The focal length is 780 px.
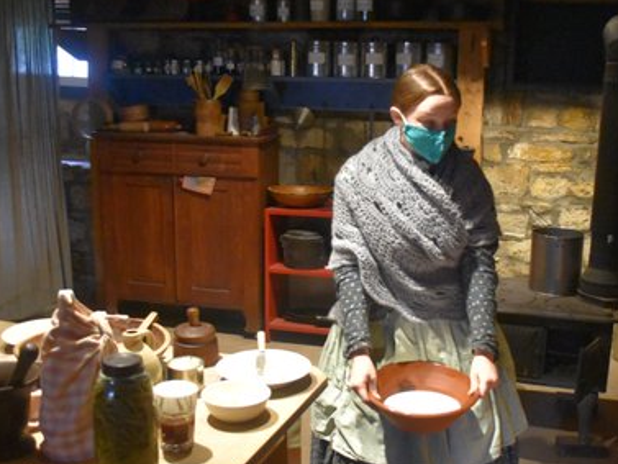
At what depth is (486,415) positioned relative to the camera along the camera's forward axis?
198cm

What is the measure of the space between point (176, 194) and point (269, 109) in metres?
0.71

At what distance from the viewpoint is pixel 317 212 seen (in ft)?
12.8

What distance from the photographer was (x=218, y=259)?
4.14 m

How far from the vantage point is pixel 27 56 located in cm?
449

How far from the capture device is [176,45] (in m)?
4.49

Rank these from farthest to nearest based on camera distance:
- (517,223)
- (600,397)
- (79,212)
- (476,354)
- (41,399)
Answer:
(79,212)
(517,223)
(600,397)
(476,354)
(41,399)

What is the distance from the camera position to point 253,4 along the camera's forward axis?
4.08 m

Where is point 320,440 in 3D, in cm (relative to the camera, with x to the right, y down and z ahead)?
(3, 57, 213)

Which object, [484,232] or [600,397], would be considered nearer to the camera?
[484,232]

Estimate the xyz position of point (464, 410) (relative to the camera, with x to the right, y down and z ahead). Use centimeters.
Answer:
(35, 41, 176)

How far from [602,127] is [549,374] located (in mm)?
992

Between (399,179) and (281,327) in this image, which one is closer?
(399,179)

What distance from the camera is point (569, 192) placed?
12.8 feet

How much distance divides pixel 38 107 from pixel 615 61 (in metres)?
3.18

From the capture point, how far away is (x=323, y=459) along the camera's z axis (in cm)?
212

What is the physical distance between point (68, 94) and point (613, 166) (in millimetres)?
3356

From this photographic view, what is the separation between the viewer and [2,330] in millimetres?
1933

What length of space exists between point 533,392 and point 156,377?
7.70ft

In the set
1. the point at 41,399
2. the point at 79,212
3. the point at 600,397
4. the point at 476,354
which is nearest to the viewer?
the point at 41,399

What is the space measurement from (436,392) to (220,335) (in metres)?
2.42

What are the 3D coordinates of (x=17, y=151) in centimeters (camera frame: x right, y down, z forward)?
(-163, -45, 448)

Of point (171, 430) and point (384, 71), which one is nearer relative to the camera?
point (171, 430)
